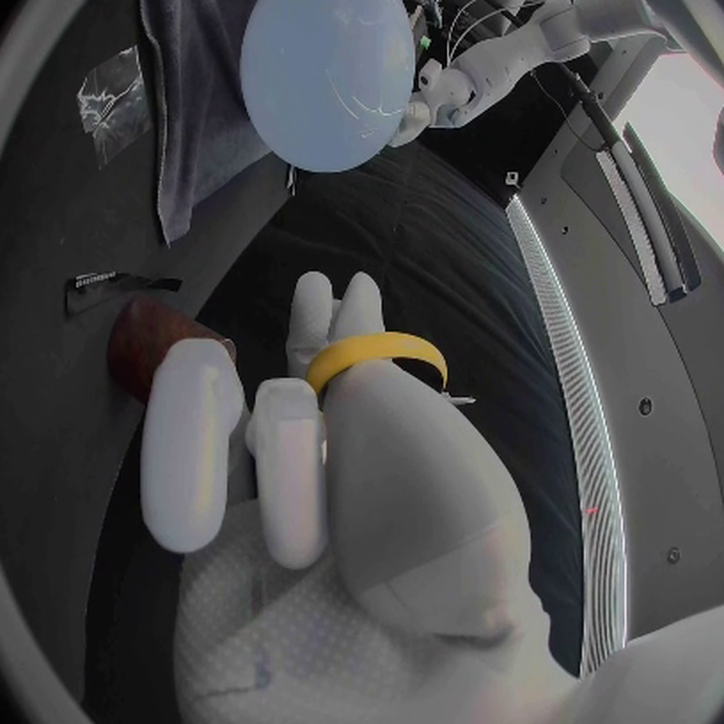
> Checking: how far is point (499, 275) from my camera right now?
about 57.6 inches
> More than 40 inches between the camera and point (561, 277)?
yes
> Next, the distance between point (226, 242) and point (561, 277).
about 82.9 inches
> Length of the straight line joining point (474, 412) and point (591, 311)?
about 46.2 inches
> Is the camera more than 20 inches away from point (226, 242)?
no
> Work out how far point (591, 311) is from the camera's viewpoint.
about 43.6 inches
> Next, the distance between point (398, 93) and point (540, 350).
about 65.5 inches
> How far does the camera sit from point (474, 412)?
about 34.8 inches
